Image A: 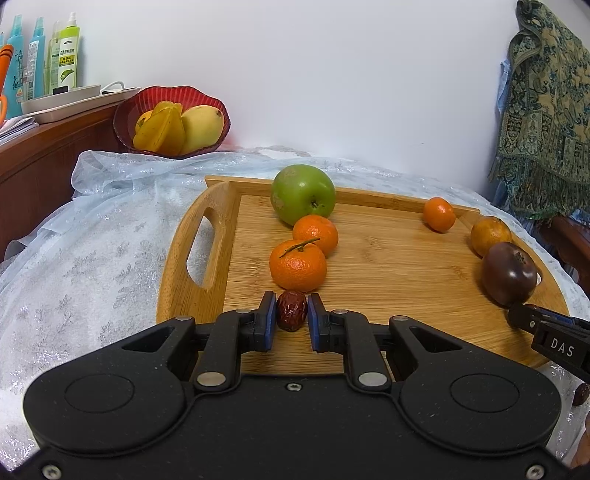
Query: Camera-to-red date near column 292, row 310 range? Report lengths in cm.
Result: The depth is 15.5 centimeters.
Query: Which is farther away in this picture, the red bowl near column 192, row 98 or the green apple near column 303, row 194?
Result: the red bowl
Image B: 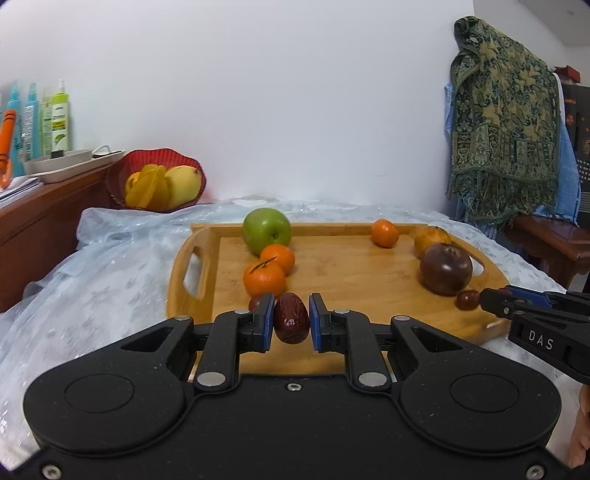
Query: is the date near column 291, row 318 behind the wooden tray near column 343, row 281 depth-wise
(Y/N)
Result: N
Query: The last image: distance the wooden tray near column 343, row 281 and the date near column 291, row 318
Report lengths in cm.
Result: That's roughly 16.7 centimeters.
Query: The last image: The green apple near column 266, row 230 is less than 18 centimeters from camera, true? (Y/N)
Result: N
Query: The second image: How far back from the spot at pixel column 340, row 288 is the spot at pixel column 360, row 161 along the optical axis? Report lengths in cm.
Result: The gap is 43.8 centimeters.
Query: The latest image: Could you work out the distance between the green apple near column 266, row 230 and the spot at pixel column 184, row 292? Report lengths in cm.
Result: Straight line: 12.3 centimeters.
